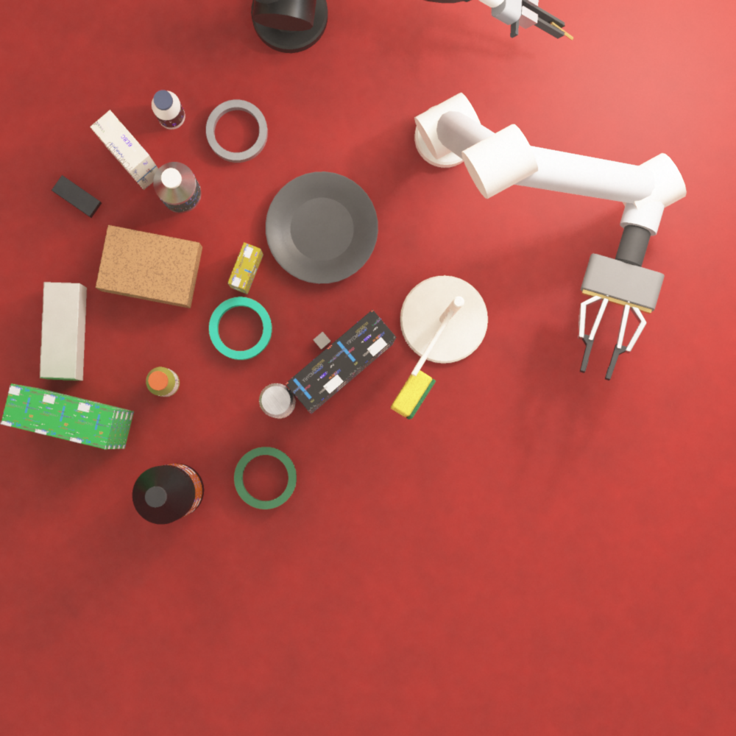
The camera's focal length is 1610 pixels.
The distance from the camera to the box located at (67, 417) is 244 cm.
The Euclidean distance from the sponge located at (413, 394) to the plate located at (322, 227) measures 43 cm.
From the lens, the sponge located at (413, 394) is about 238 cm away.
In this image, the depth of the plate located at (322, 227) is roughly 267 cm.
The camera is separated from the spot at (115, 79) by 268 cm.
The depth of the spot at (334, 575) is 265 cm.
In this image, the depth of the spot at (341, 387) is roughly 261 cm.
